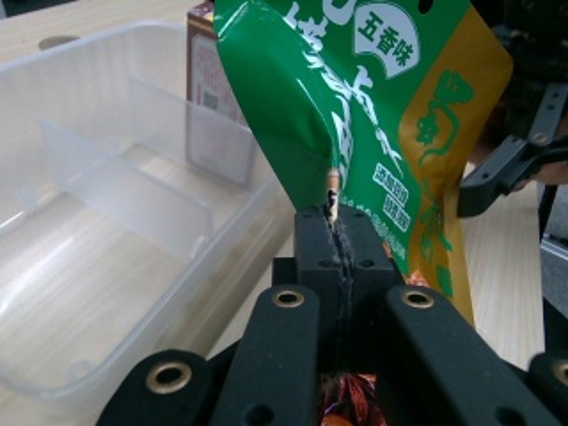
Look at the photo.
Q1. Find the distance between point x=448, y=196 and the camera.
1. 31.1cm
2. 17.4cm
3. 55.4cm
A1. 2

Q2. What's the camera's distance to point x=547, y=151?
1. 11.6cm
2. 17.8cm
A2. 2

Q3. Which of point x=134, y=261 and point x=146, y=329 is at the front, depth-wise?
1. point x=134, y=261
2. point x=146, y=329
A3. 2

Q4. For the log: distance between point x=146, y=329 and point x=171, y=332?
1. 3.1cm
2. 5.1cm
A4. 2

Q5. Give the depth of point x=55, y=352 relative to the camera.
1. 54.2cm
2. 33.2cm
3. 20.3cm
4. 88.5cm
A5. 3

